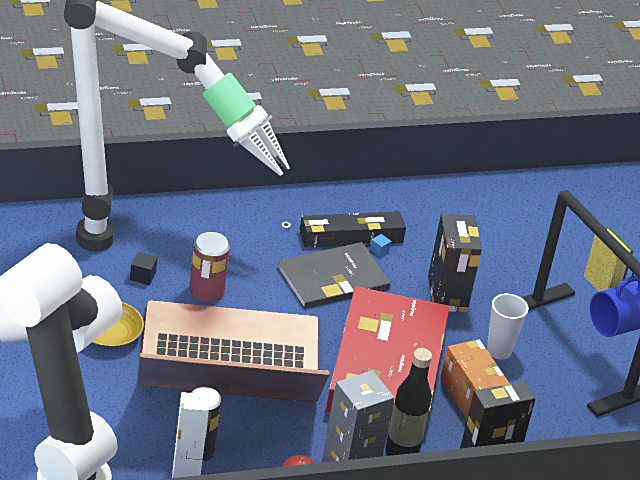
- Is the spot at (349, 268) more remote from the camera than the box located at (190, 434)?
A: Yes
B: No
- A
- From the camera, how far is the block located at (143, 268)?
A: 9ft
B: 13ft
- B
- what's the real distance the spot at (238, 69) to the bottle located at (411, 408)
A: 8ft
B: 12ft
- A
